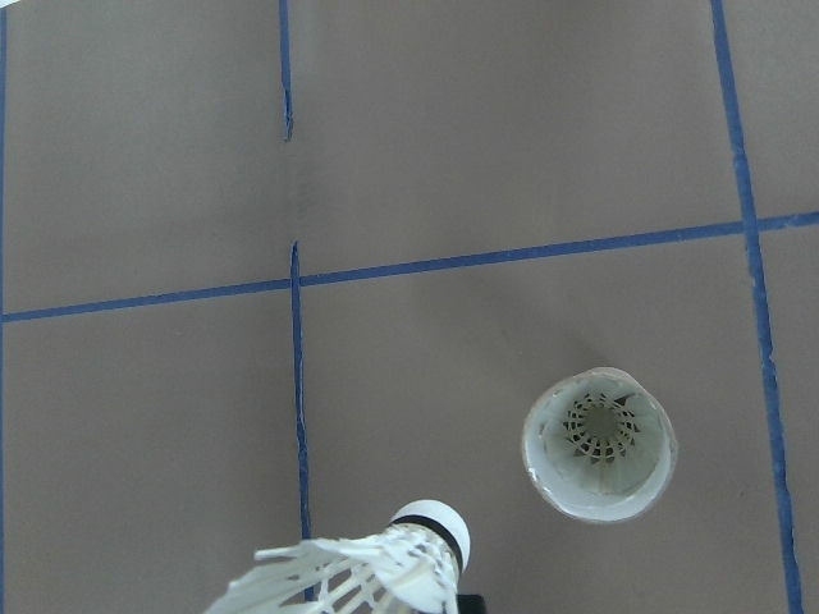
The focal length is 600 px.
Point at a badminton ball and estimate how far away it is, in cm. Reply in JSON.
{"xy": [598, 435], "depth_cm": 48.1}
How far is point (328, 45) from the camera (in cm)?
59.7
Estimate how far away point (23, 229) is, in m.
0.711
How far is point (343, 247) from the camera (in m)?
0.574
